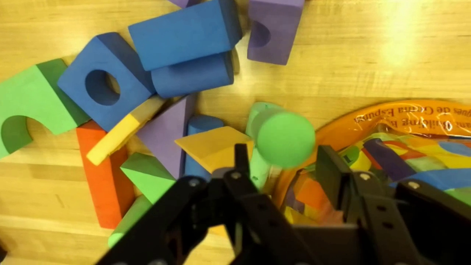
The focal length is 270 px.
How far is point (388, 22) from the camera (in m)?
0.245
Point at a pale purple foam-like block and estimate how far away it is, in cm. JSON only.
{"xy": [273, 14], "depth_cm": 18.9}
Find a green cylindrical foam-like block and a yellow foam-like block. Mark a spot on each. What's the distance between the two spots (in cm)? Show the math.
Green cylindrical foam-like block: pixel (141, 205), depth ~ 36.1 cm
Yellow foam-like block: pixel (134, 120), depth ~ 24.1 cm
Difference in the image plane ~ 11.4 cm
Depth difference = 36.1 - 24.1 = 12.0 cm
Total distance = sqrt(difference in the image plane**2 + depth difference**2) = sqrt(11.4**2 + 12.0**2) = 16.6 cm
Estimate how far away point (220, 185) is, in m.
0.123
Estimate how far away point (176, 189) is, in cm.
11.1
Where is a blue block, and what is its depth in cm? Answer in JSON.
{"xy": [108, 56], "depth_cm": 26.0}
